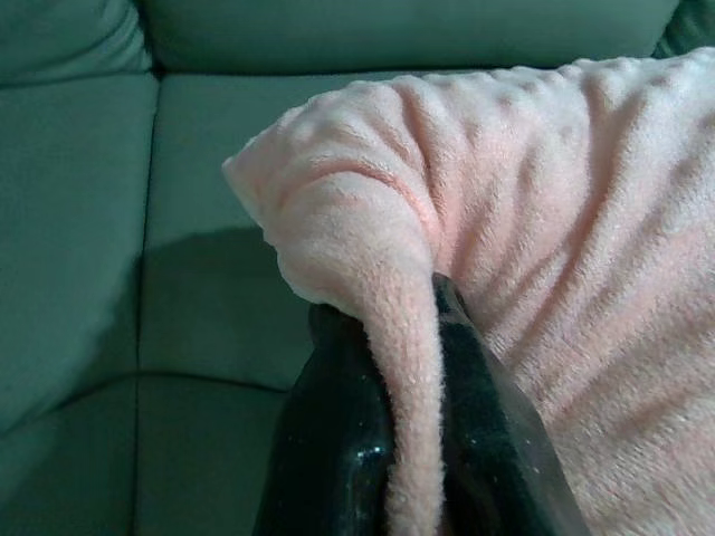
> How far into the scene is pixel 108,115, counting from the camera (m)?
~0.380m.
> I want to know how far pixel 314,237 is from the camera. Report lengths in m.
~0.077m.
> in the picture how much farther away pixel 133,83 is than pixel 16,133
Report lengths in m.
~0.055m.
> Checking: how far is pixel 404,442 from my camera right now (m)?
~0.057m.
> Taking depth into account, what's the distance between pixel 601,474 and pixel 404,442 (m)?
~0.041m.
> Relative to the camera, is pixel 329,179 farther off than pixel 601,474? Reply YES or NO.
YES.
